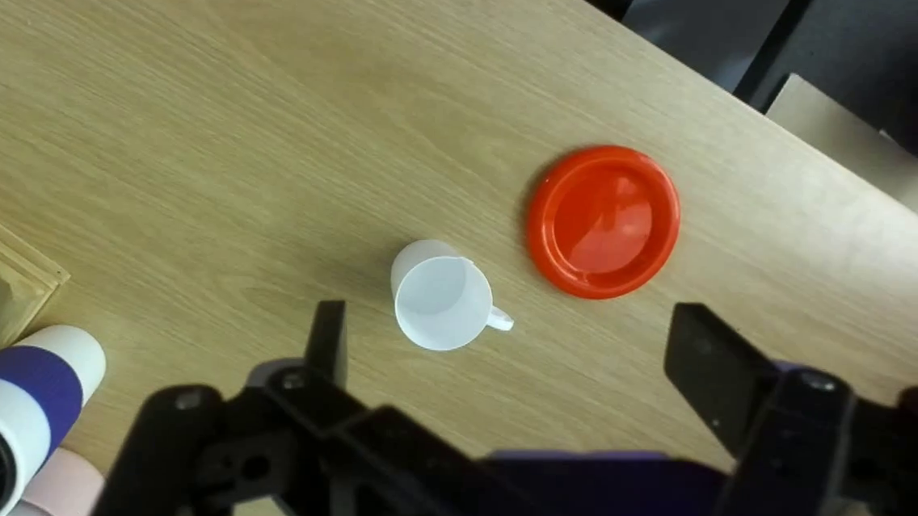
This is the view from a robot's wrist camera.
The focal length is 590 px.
### narrower than 80 mm, the orange plate?
no

### How far is the handle located at (499, 320) to the orange plate located at (604, 219)?
about 146 mm

### Which of these two is further from the camera: the orange plate, the white mug located at (445, 310)?
the orange plate

